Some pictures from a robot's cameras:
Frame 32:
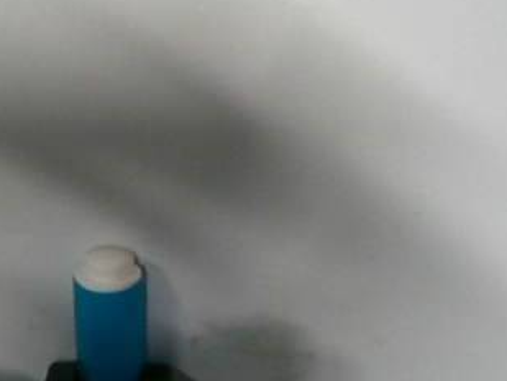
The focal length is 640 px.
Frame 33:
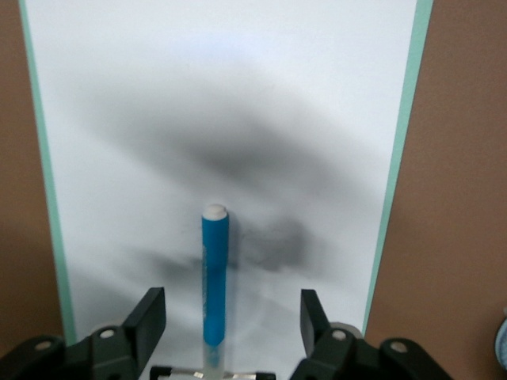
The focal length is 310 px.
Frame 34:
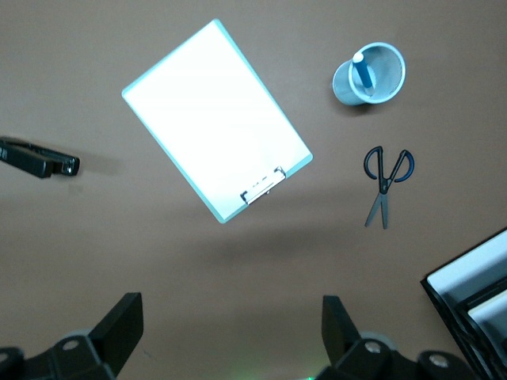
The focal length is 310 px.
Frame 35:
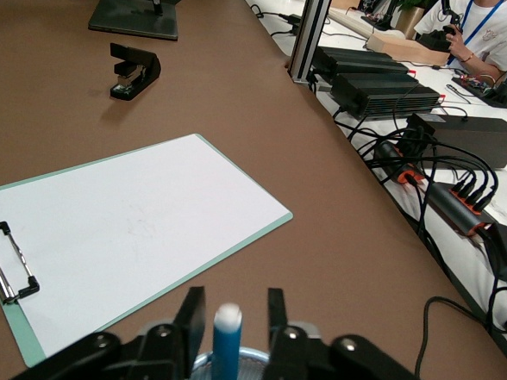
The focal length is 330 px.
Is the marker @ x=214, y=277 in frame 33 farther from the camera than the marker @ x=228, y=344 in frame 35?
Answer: yes
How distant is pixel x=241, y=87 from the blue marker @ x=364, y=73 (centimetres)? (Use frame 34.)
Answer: 21 centimeters
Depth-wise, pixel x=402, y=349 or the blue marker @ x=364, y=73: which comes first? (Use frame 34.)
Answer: the blue marker @ x=364, y=73
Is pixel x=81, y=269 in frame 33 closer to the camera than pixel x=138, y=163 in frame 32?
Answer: no
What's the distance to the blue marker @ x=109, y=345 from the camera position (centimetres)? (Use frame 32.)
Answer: 14 centimeters
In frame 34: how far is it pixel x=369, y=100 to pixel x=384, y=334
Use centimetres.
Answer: 49 centimeters
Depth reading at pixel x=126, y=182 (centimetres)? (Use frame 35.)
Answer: 42 centimeters
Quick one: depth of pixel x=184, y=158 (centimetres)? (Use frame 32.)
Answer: 15 centimeters
